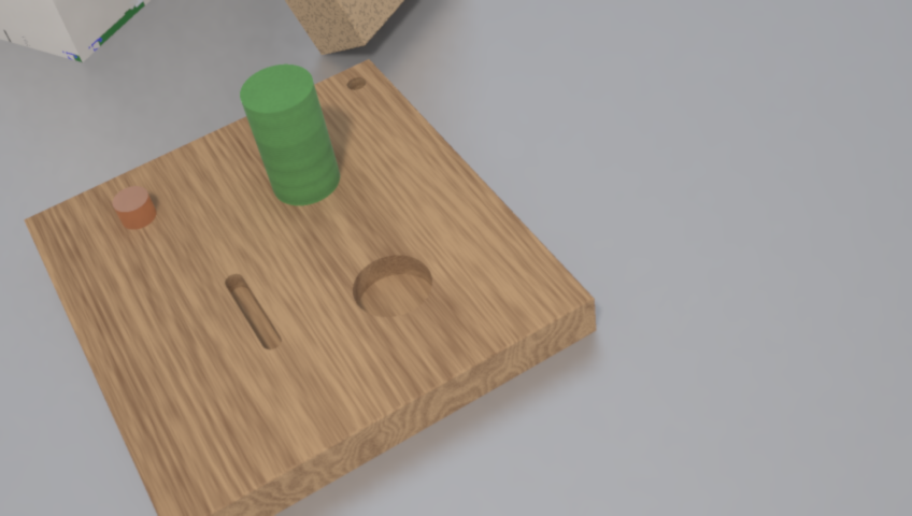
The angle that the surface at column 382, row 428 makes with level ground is 90 degrees.
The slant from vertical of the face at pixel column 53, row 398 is 90 degrees.
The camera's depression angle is 48 degrees.
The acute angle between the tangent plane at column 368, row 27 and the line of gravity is 25 degrees.
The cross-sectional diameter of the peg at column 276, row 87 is 0.7 in.
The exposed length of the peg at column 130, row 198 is 0.3 in.
